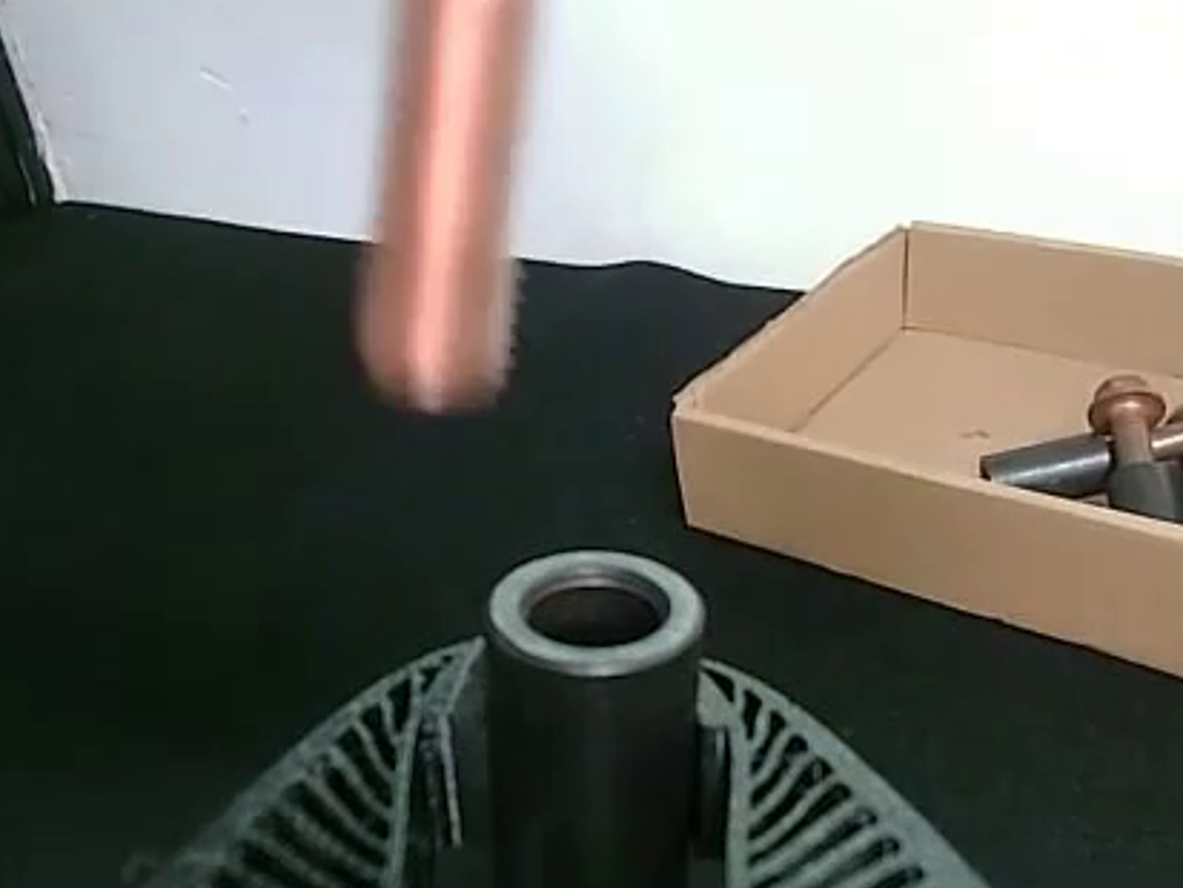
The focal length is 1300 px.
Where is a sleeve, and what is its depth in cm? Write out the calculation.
Position in the image: (591, 812)
Endpoints: (485, 762), (697, 770)
Span in the image = sqrt((697 - 485)^2 + (770 - 762)^2) = 212 px
Actual span ≈ 2.0 cm
Depth = focal length * actual span / span in the image = 1300 * 2.0 / 212 = 12.3 cm
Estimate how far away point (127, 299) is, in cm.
60.0
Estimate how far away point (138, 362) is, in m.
0.54
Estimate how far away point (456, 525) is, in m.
0.40
